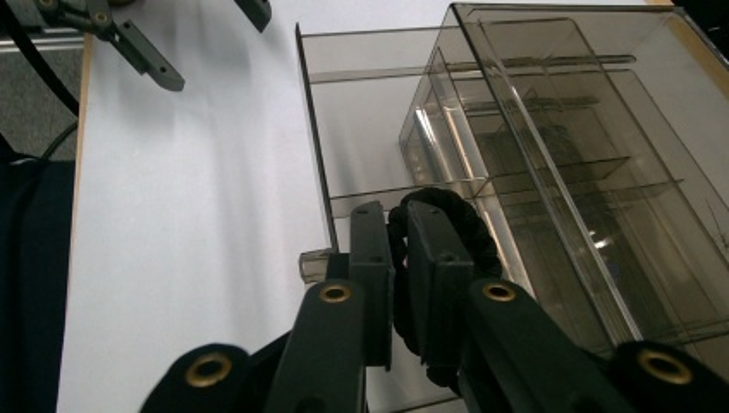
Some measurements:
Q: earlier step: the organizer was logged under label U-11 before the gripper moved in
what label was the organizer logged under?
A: label U-11
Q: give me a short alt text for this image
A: a black robot gripper with a dark, bunched-up item over a see-through plastic drawer unit on a white table.
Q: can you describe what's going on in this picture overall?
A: a dark gripper is reaching over a clear, smoky plastic organizer on a white tabletop, with something black and bunched up at its jaws. part of another dark gripper shows at the top left, and there's a dark cable and some grey floor off to the left side.
Q: Estimate depth: the spot at pixel (x=274, y=174). (Unit: m)
A: 0.234
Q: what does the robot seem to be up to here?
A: it looks like it's putting a soft black item into a clear plastic drawer or taking it out.
